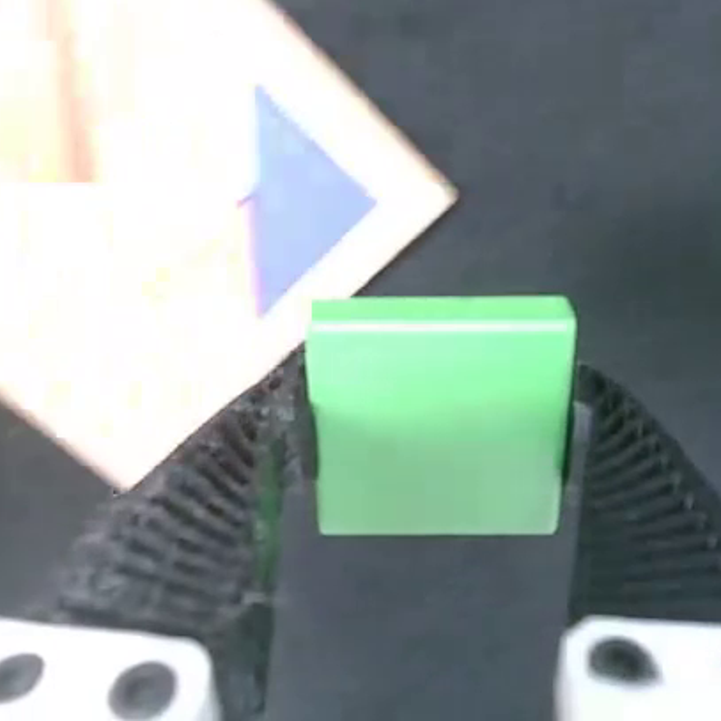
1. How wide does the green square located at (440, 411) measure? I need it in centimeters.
3.9
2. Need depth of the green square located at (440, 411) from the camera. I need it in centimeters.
12.4
